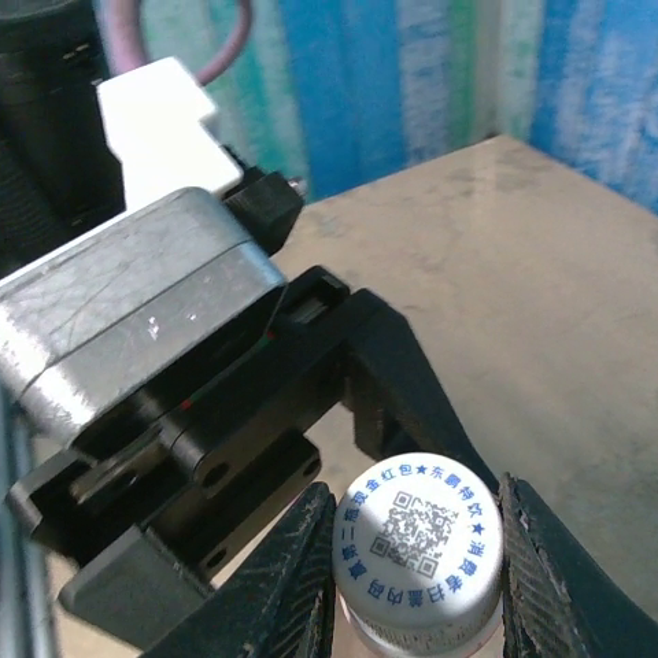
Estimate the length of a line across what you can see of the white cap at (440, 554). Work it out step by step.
True size ≈ 2.1 cm
Edge pixels: (333, 554), (502, 554)
Size in the image = 502 − 333 = 169 px
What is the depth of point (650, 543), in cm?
37.7
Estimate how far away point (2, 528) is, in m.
0.417
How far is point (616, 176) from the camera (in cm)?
71.6
